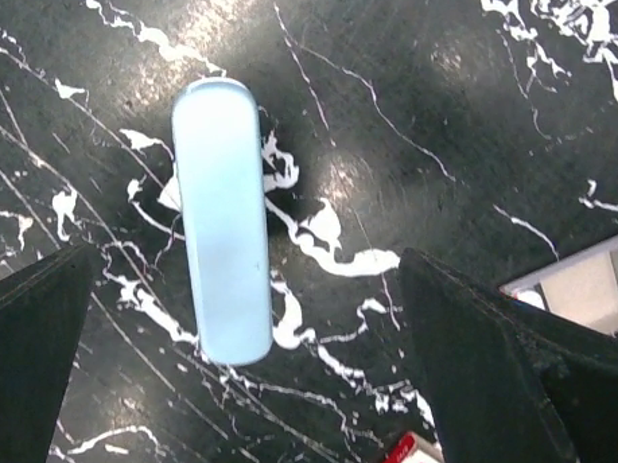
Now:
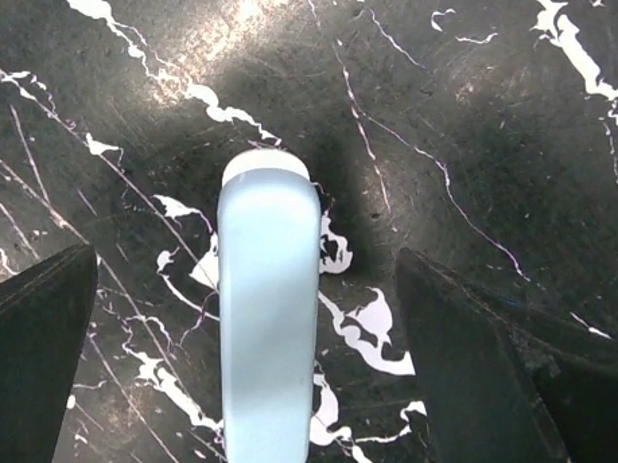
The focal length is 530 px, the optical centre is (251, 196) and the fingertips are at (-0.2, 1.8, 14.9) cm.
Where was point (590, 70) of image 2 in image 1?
out of view
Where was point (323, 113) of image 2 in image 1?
[261, 45]
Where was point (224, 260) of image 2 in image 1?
[178, 166]
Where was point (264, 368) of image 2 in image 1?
[225, 256]
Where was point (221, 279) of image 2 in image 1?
[179, 186]
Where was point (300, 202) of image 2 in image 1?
[240, 102]
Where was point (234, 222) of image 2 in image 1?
[182, 125]
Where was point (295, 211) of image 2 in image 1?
[237, 111]
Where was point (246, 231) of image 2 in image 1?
[194, 133]
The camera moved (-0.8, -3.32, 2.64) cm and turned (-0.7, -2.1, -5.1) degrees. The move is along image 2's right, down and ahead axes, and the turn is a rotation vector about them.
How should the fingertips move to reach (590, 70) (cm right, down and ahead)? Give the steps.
In image 1: out of view, so can't triangulate
Estimated depth: about 17.8 cm
Right of the camera: about 11.6 cm
Down from the camera: about -4.3 cm
Offset = (right, down, depth) - fingertips = (11.6, -4.3, 17.8) - (-0.2, 1.8, 14.9) = (11.8, -6.1, 2.9) cm
Between the fingers? no
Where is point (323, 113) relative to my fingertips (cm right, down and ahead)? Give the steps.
In image 1: (261, 45)
Lens distortion: small
Corrected for the turn = (261, 45) rotated by (0.7, 2.1, 5.1) degrees = (294, 40)
Disparity in y = 40 - 113 = -73 px
Pixels from centre = 40 - 196 = -156 px
Depth = (focal length * move down - pixels from centre * move ahead) / disparity = (530 * (-3.32) - (-156) * 2.64) / (-73) = (-1759.6 - (-411.84)) / (-73) = -1347.76 / (-73) = 18.5 cm
Right of the camera = (x - centre x) * depth / focal length = (323 - 251) * 18.5 / 530 = 2.5 cm
Down from the camera = (y - centre y) * depth / focal length = (113 - 196) * 18.5 / 530 = -2.9 cm
Offset = (right, down, depth) - fingertips = (2.5, -2.9, 18.5) - (-0.2, 1.8, 14.9) = (2.7, -4.7, 3.6) cm
Between the fingers? no
